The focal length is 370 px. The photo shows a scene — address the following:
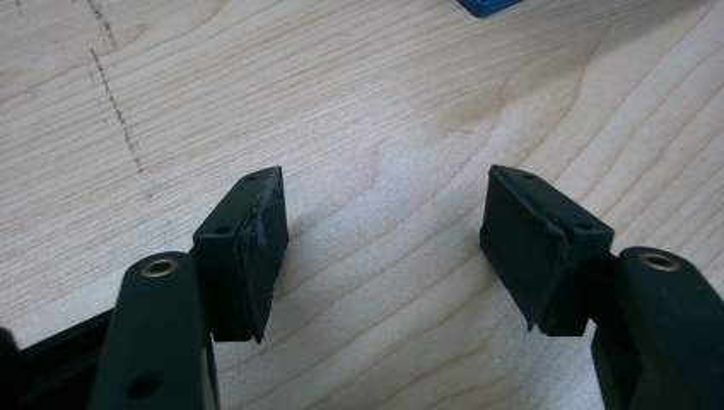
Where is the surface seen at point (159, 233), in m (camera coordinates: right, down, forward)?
(-0.060, 0.009, 0.109)

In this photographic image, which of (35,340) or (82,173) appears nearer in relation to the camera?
(35,340)

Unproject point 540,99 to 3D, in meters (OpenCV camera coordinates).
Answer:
(0.064, -0.037, 0.132)

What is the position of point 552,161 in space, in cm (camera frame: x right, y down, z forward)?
(6.3, -1.4, 12.0)

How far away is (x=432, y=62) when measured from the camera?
14.0 centimetres

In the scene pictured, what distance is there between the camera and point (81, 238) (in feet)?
0.357

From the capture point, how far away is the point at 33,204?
0.114m

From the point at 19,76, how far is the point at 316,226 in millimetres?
128

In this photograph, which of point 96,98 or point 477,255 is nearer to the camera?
point 477,255

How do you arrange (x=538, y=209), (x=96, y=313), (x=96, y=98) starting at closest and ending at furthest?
1. (x=538, y=209)
2. (x=96, y=313)
3. (x=96, y=98)

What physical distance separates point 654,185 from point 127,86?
0.603 ft

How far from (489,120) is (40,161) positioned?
0.494 feet

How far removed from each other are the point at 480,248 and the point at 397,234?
0.024m

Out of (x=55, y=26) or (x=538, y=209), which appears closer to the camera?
(x=538, y=209)

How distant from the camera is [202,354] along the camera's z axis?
5.2 cm

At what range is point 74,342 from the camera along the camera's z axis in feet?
0.207

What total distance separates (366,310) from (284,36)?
110 millimetres

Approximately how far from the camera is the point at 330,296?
0.101 metres

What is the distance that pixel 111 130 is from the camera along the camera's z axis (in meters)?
0.126

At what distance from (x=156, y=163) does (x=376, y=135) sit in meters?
0.073

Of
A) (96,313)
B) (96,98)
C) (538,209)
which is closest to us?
(538,209)

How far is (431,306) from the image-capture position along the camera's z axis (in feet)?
0.327

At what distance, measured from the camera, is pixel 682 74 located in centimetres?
13.7
